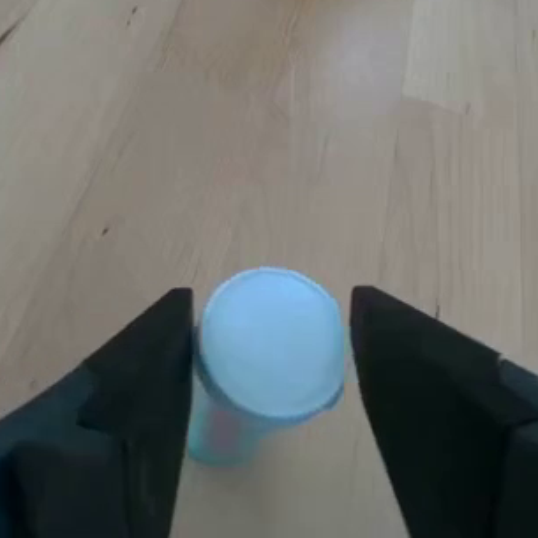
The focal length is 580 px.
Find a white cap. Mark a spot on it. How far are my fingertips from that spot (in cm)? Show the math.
Where the fingertips would meet: at (286, 314), depth ≈ 10.9 cm
White cap: at (272, 328), depth ≈ 9.6 cm
Ahead = object depth − fingertip depth = 9.6 − 10.9 = -1.3 cm
Right of the fingertips ≈ -0.4 cm
Down from the fingertips ≈ 0.0 cm
Distance = √(ahead² + right² + down²) = √((-1.3)² + (-0.4)² + 0.0²) = 1.4 cm
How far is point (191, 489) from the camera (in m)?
0.14
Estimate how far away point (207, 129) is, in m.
0.20
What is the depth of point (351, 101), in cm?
21.3
